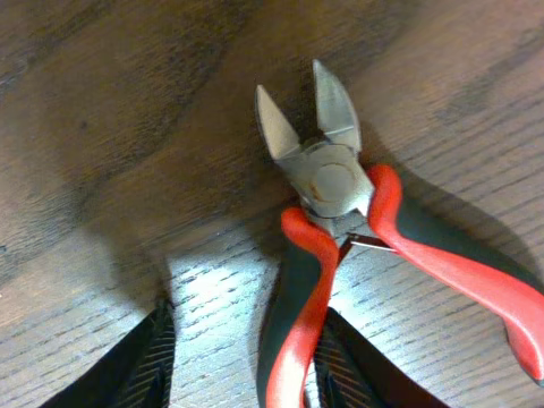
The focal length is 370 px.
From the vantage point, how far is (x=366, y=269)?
0.308 ft

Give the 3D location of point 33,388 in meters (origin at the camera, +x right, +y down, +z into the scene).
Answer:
(-0.069, 0.053, 0.100)

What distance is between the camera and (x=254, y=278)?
0.300 feet

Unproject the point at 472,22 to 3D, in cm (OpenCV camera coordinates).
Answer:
(3.7, -3.4, 7.1)

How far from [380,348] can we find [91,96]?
9.8cm

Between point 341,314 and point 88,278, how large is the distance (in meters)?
0.065

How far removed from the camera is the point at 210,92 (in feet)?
0.233

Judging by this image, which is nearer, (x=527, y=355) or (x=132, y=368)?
(x=132, y=368)

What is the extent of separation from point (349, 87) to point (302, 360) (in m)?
0.061

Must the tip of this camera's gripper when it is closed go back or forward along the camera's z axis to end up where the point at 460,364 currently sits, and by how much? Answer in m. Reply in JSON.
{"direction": "forward", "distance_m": 0.019}

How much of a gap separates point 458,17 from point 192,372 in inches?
4.18

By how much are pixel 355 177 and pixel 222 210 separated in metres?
0.030

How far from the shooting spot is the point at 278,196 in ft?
0.271

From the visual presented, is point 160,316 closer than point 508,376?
Yes

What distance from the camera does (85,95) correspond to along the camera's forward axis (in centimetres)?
6.8

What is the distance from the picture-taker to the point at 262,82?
71 millimetres

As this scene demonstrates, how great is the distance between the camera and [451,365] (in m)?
0.113

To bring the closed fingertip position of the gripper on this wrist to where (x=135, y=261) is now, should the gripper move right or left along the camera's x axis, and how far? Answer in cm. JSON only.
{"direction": "left", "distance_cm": 2.5}

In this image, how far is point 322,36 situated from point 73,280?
0.257ft

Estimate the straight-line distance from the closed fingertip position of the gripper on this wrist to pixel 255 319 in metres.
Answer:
0.006

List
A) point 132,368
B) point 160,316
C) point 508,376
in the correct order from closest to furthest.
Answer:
point 132,368, point 160,316, point 508,376

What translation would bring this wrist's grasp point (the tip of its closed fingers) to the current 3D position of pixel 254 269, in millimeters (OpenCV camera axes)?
(4, -18, -4)

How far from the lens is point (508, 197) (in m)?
0.089

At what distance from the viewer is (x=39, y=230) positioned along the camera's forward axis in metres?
0.079

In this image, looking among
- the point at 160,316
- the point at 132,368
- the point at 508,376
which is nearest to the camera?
the point at 132,368

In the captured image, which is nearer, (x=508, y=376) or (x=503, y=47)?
(x=503, y=47)

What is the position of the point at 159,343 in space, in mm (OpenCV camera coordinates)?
(-24, 30, 78)
